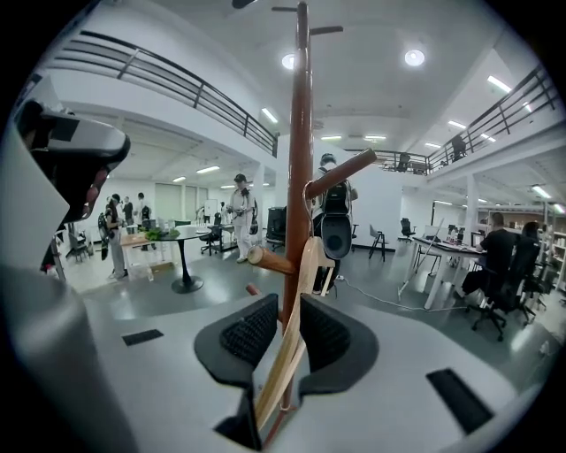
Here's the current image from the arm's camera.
what depth is the spot at pixel [350, 260] at
Give it in meters. Round it.
2.9 meters

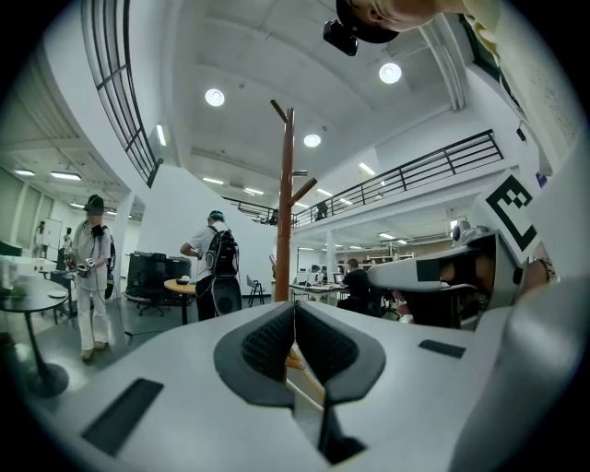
what depth is the spot at pixel [263, 241] at
Give it in meters. Round it.
5.0 meters

